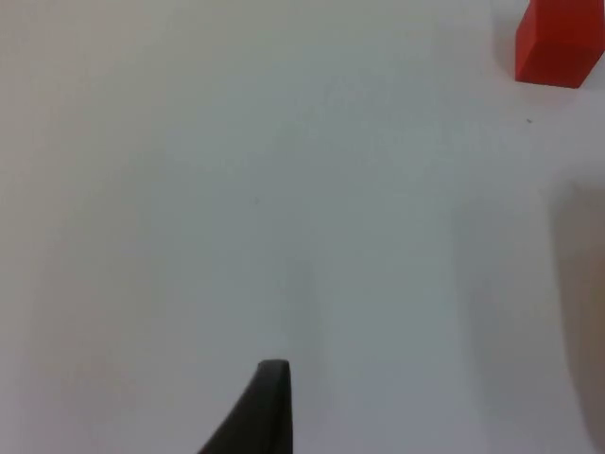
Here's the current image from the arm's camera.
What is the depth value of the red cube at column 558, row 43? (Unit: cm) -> 41.2 cm
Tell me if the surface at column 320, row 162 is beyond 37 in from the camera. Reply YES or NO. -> NO
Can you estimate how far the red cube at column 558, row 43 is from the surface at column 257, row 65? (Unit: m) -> 0.223 m
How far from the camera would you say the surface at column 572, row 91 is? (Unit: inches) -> 17.7 in
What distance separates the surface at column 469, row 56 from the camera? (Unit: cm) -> 46.6 cm
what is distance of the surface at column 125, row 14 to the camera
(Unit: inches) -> 19.2 in
